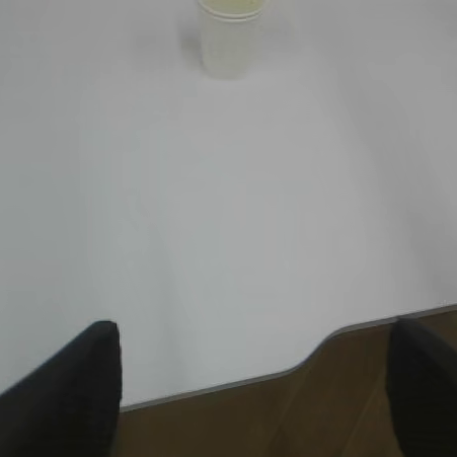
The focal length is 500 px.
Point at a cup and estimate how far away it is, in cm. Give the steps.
Location: (229, 20)
Opposite edges: (201, 39), (255, 39)
Size in the image = 255 - 201 = 54 px
True size ≈ 5.6 cm
Distance from the camera = focal length × true size / size in the image = 500 × 5.6 / 54 = 51.9 cm
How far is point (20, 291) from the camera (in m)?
0.395
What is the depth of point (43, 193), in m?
0.445
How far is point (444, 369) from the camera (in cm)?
9.2
